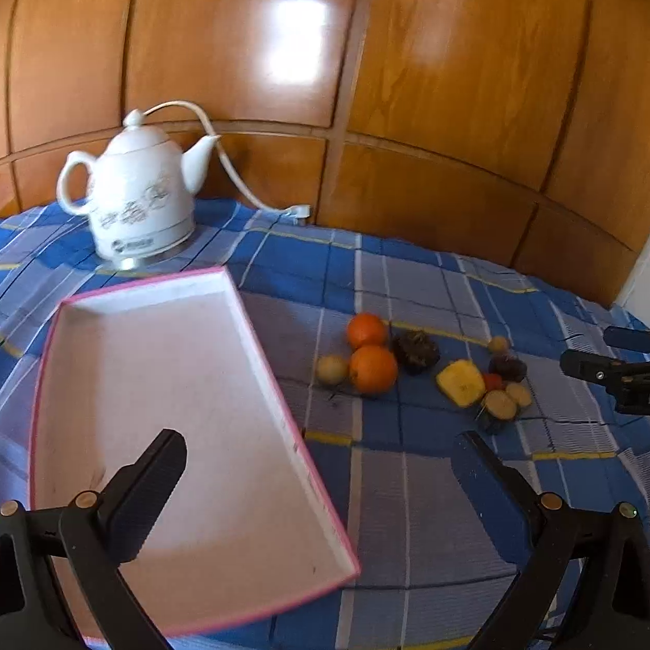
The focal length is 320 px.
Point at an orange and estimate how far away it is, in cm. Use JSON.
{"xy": [373, 366], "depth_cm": 25.3}
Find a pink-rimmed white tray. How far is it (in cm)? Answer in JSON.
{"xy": [249, 538], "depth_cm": 16.5}
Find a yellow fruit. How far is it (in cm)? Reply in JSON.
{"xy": [459, 380], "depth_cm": 27.5}
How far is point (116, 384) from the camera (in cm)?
22.6
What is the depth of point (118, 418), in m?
0.206
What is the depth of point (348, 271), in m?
0.410
